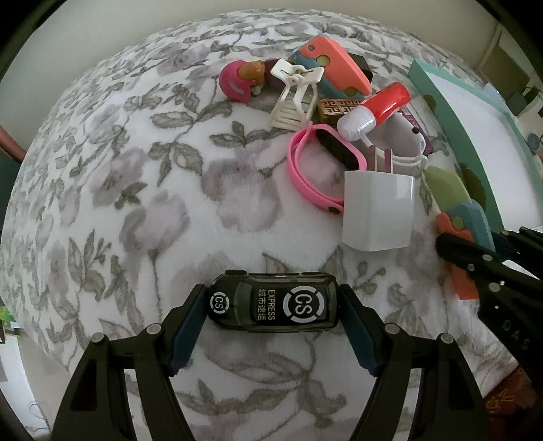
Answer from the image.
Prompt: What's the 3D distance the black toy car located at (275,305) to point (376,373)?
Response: Around 5.4cm, point to point.

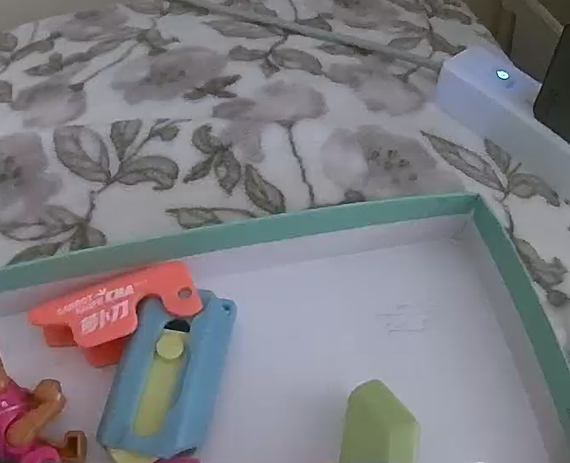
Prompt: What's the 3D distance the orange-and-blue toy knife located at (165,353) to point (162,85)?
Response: Around 19.8cm, point to point.

